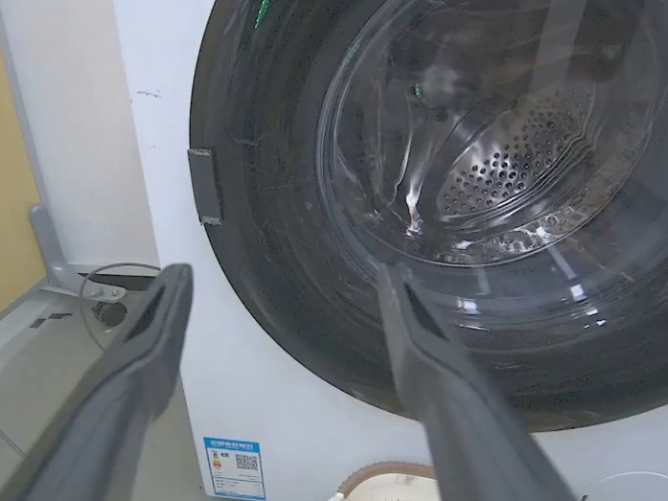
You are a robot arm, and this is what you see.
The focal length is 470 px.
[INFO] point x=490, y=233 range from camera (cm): 44.7
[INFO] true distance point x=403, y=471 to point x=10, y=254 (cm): 88.2
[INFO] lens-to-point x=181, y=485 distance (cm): 65.1
